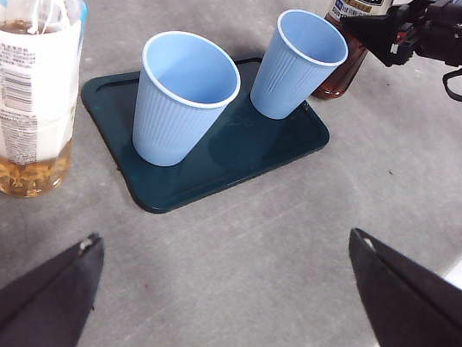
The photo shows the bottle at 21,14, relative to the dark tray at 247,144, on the left.
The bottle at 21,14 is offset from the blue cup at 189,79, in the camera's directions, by 6.8 centimeters left, 0.3 centimeters up and 16.9 centimeters back.
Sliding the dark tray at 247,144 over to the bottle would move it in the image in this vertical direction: up.
